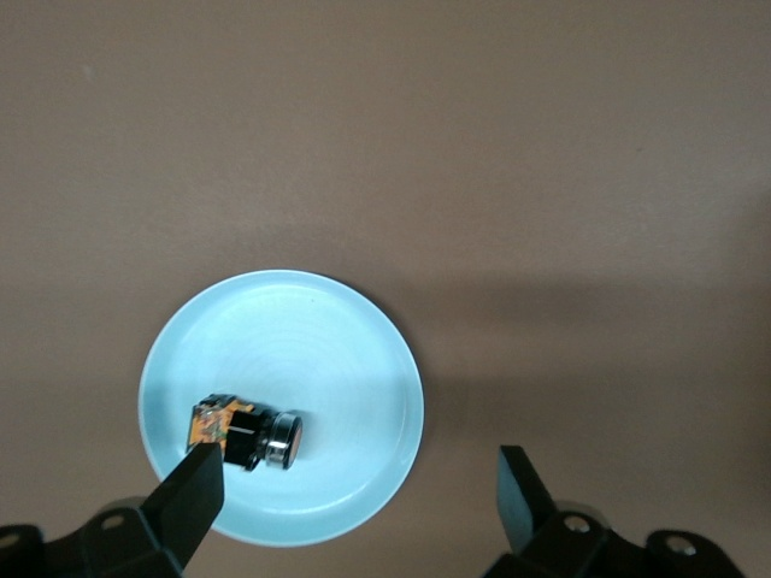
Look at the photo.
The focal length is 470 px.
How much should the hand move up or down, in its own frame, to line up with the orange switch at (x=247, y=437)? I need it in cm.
4.0 down
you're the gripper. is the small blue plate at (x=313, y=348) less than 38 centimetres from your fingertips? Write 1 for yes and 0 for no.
1
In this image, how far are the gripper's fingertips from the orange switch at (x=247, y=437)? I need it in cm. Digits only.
15.5
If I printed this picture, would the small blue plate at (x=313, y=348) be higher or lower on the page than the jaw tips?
higher
